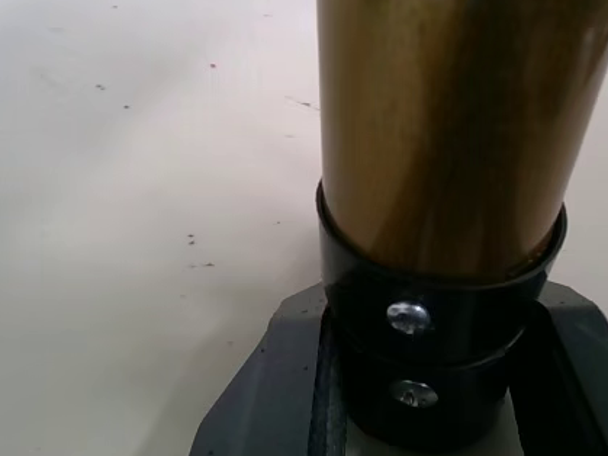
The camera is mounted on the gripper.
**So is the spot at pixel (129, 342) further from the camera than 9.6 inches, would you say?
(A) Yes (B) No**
(B) No

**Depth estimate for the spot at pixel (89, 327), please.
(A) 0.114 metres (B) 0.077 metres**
(A) 0.114 metres

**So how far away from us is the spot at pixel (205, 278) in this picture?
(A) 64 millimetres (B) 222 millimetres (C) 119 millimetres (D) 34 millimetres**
(C) 119 millimetres

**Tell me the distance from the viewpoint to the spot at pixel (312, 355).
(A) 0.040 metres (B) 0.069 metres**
(B) 0.069 metres

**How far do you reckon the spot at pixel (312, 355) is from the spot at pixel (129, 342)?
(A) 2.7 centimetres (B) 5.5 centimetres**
(B) 5.5 centimetres

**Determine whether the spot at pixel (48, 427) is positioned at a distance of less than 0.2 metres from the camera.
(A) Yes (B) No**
(A) Yes

